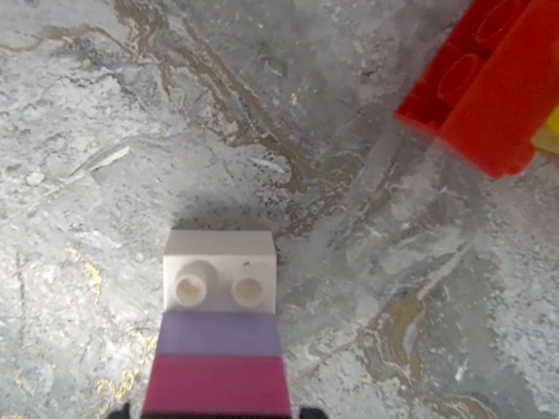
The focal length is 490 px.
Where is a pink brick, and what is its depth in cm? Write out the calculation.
Pixel: (195, 384)
Opposite edges: (148, 383), (286, 386)
Size in the image = sqrt((286 - 148)^2 + (386 - 383)^2) = 138 px
Actual size: about 2.8 cm
Depth = focal length * actual size / size in the image = 490 * 2.8 / 138 = 9.9 cm
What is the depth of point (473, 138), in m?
0.11
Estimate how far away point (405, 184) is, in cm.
14.7
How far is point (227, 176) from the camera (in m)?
0.15
